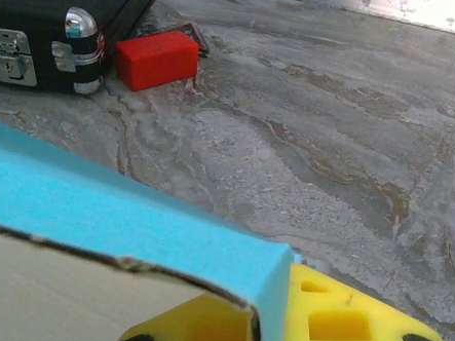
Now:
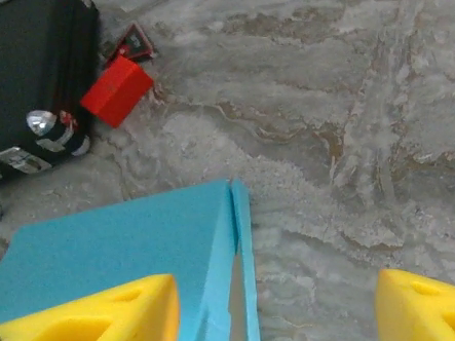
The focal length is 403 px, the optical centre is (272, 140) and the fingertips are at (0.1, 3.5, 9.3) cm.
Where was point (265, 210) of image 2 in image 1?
[311, 237]
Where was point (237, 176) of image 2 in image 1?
[280, 191]
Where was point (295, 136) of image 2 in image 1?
[354, 181]
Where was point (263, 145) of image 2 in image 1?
[316, 175]
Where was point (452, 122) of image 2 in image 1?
out of view
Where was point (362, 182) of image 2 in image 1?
[430, 250]
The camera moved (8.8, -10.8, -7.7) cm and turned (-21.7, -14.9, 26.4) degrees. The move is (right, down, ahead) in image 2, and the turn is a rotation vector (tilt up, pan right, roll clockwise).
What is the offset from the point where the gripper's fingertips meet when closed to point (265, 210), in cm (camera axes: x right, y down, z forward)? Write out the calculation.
Same point in image 1: (311, 237)
Lens distortion: small
With the camera's turn undone = (311, 237) rotated by (21.7, 14.9, -26.4) degrees = (425, 33)
Shift in y = 33 − 210 = -177 px
Pixels from centre = 33 − 140 = -107 px
Depth = (focal length × move down − pixels from centre × move ahead) ÷ shift = (403 × (-10.8) − (-107) × (-7.7)) ÷ (-177) = (-4352.4 − 823.9) ÷ (-177) = -5176.3 ÷ (-177) = 29.2 cm
Right of the camera = (x − centre x) × depth ÷ focal length = (265 − 272) × 29.2 ÷ 403 = -0.5 cm
Down from the camera = (y − centre y) × depth ÷ focal length = (210 − 140) × 29.2 ÷ 403 = 5.1 cm
Offset = (right, down, depth) − fingertips = (-0.5, 5.1, 29.2) − (0.1, 3.5, 9.3) = (-0.6, 1.6, 19.9) cm
Between the fingers? no
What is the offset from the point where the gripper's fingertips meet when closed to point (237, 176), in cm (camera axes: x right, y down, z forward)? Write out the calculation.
Same point in image 1: (280, 191)
Lens distortion: small
With the camera's turn undone = (280, 191) rotated by (21.7, 14.9, -26.4) degrees = (374, 4)
Shift in y = 4 − 176 = -172 px
Pixels from centre = 4 − 140 = -136 px
Depth = (focal length × move down − pixels from centre × move ahead) ÷ shift = (403 × (-10.8) − (-136) × (-7.7)) ÷ (-172) = (-4352.4 − 1047.2) ÷ (-172) = -5399.6 ÷ (-172) = 31.4 cm
Right of the camera = (x − centre x) × depth ÷ focal length = (237 − 272) × 31.4 ÷ 403 = -2.7 cm
Down from the camera = (y − centre y) × depth ÷ focal length = (176 − 140) × 31.4 ÷ 403 = 2.8 cm
Offset = (right, down, depth) − fingertips = (-2.7, 2.8, 31.4) − (0.1, 3.5, 9.3) = (-2.8, -0.7, 22.1) cm
Between the fingers? no
